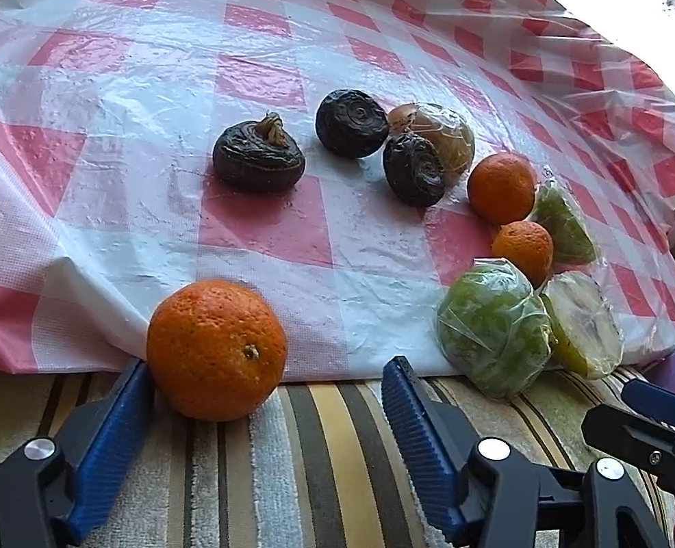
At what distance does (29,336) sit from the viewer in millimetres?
94

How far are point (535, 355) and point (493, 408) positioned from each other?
28 millimetres

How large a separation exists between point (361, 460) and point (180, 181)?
131 mm

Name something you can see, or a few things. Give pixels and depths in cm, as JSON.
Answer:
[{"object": "lone orange", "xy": [218, 349], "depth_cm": 10.4}, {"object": "red-checked plastic cloth", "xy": [104, 31], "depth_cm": 21.3}]

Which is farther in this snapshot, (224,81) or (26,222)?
(224,81)

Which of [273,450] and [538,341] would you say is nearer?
[273,450]

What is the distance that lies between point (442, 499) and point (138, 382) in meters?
0.078

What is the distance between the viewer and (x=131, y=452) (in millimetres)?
88

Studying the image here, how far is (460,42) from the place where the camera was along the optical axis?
0.559 metres

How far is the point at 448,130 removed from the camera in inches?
9.45

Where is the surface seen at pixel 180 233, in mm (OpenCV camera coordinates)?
(-59, -15, 152)

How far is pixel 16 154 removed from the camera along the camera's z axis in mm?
132

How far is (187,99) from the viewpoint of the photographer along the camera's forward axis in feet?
0.663

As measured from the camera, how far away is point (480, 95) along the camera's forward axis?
0.420 metres

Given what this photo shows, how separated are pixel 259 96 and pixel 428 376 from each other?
18.0cm

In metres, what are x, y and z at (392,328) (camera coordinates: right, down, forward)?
(0.023, 0.022, 0.171)

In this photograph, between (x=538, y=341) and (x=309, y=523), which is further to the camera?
(x=538, y=341)

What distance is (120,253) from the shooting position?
13.6 cm
